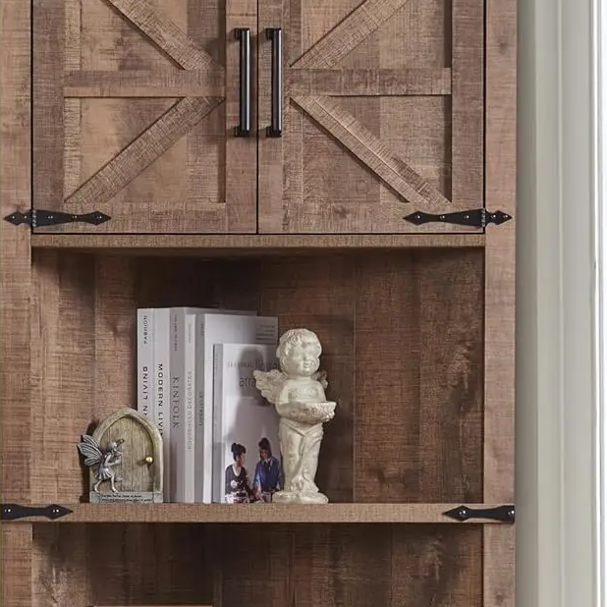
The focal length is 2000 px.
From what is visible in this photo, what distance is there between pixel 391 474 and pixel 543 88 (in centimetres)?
68

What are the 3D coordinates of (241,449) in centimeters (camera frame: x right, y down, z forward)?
(-10, 25, 336)

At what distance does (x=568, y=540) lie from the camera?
311 cm

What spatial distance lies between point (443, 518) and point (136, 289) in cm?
70

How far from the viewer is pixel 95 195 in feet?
10.4

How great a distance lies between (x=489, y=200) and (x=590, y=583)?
62 centimetres

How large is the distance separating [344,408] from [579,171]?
23.8 inches

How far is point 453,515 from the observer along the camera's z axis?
316 cm

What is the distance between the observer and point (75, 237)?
3178mm

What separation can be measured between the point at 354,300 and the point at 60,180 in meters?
0.58

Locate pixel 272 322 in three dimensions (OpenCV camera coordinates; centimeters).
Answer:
(-5, 3, 346)

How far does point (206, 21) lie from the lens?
3.21 meters

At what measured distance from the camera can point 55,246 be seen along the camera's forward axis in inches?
125

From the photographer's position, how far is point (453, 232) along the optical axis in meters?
3.19

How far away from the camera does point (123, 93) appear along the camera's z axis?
3192 mm

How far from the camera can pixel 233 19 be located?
3199 millimetres

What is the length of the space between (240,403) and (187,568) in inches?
13.5

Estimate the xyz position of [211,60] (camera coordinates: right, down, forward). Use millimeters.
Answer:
(-146, -384, 3205)
